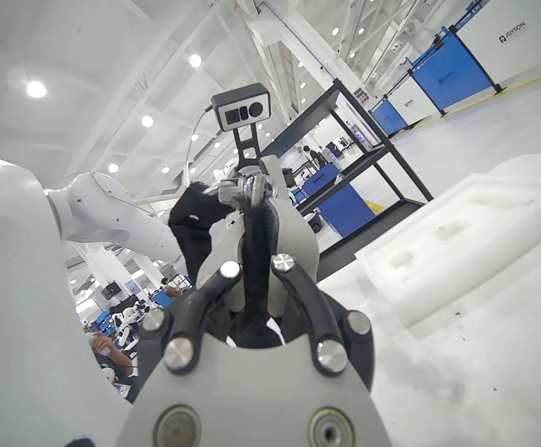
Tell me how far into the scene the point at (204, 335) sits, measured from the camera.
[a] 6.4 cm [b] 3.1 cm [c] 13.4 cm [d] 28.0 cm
a
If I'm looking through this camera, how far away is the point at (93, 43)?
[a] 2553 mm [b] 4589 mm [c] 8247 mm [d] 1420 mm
a
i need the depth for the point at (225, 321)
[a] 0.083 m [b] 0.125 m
a
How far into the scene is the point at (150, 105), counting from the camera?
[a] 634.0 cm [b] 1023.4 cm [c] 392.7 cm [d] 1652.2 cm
c
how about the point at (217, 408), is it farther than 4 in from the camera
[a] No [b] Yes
a
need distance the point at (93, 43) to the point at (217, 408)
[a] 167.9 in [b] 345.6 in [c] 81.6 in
a
